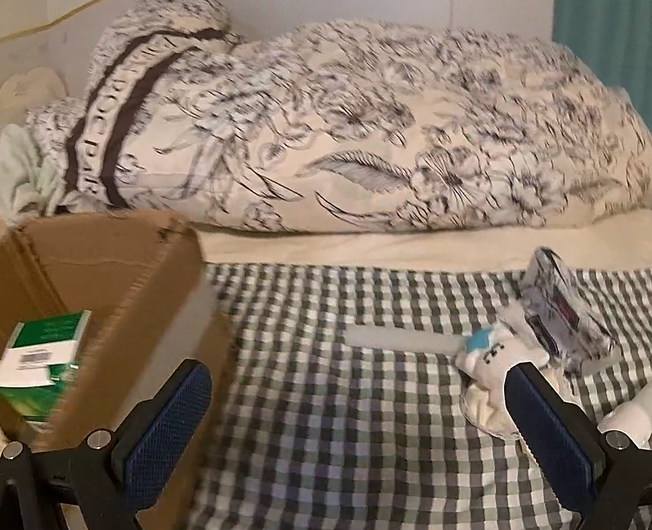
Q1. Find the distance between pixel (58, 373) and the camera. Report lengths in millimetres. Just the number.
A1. 186

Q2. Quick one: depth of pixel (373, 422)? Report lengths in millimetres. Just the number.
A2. 253

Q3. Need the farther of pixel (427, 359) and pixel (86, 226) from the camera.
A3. pixel (427, 359)

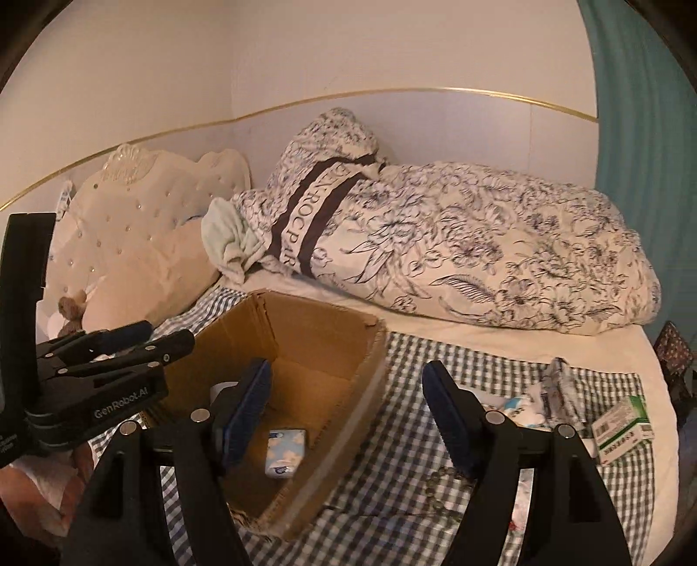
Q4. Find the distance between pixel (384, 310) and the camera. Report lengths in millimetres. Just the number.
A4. 601

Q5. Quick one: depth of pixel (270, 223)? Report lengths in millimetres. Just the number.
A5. 638

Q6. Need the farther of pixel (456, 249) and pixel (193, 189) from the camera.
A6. pixel (193, 189)

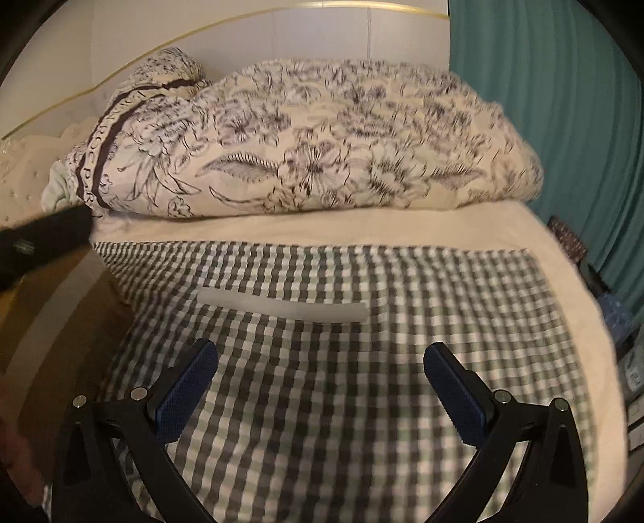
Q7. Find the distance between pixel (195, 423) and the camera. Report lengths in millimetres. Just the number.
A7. 166

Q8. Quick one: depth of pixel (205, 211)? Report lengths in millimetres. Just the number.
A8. 379

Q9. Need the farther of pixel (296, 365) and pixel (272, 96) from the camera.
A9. pixel (272, 96)

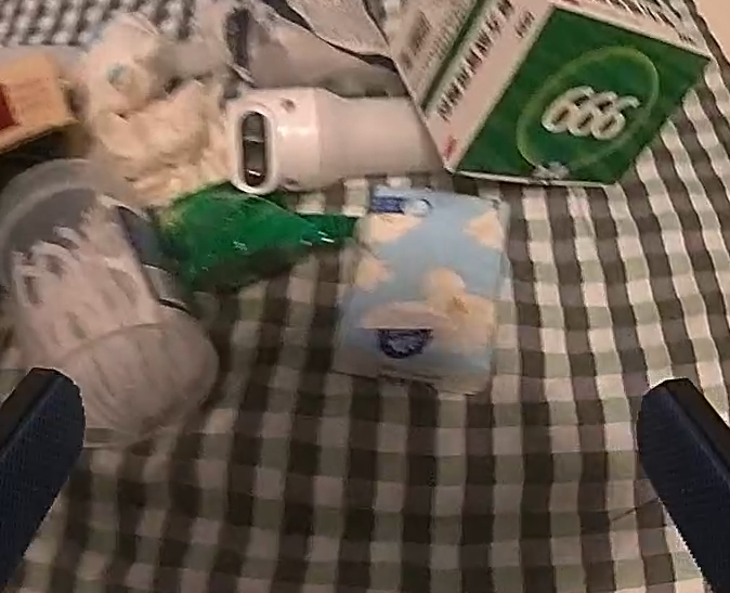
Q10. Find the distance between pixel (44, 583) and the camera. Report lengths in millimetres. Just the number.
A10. 189

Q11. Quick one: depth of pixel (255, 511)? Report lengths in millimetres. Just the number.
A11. 207

